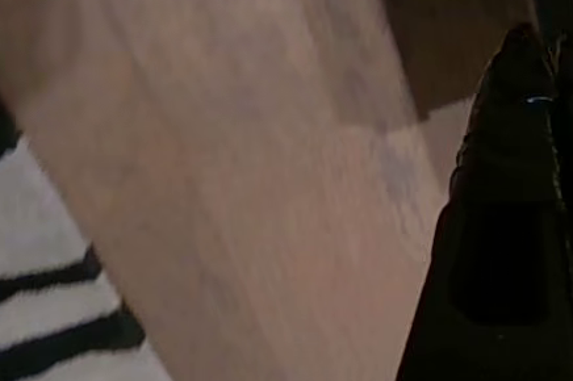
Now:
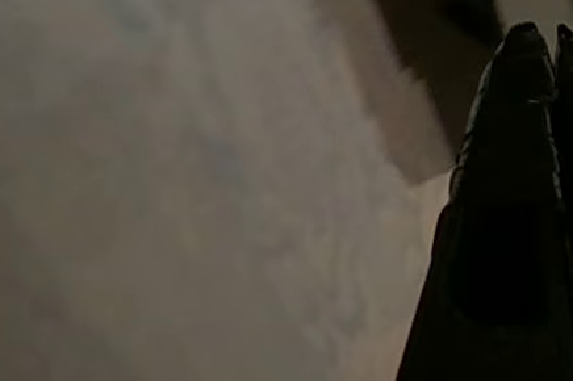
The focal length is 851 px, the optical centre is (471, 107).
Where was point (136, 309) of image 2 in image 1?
[290, 301]
